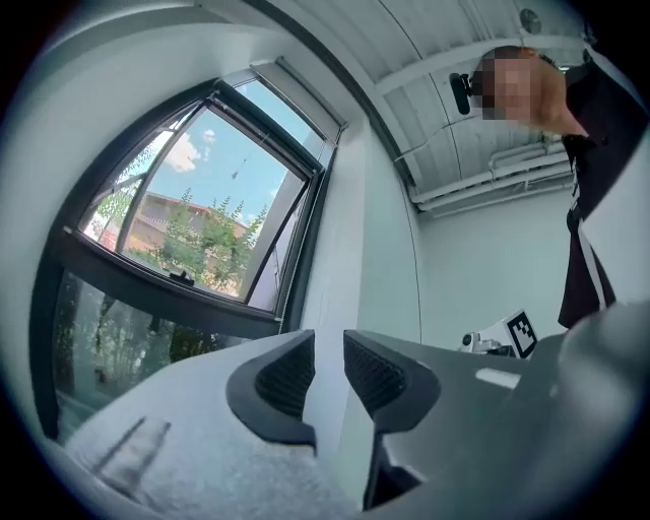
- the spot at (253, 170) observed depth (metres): 0.62
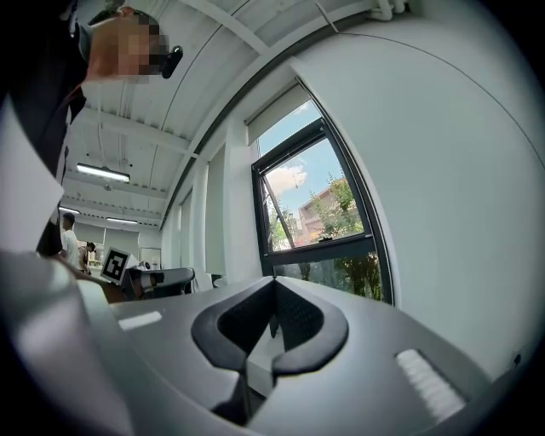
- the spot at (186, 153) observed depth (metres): 1.54
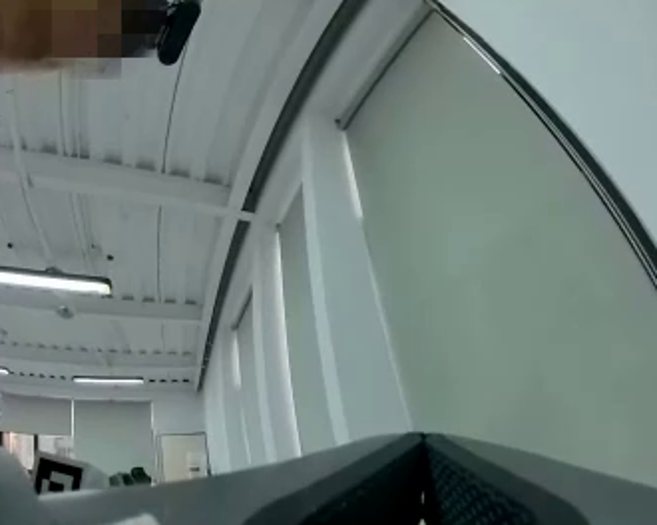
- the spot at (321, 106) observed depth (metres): 1.43
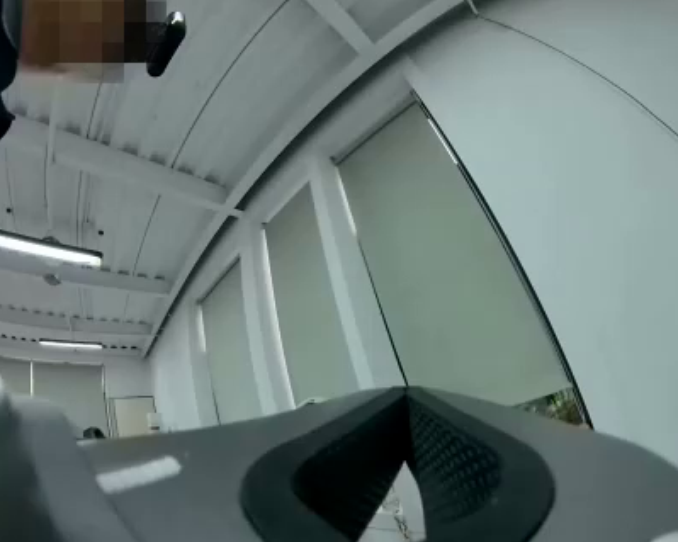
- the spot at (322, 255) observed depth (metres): 1.57
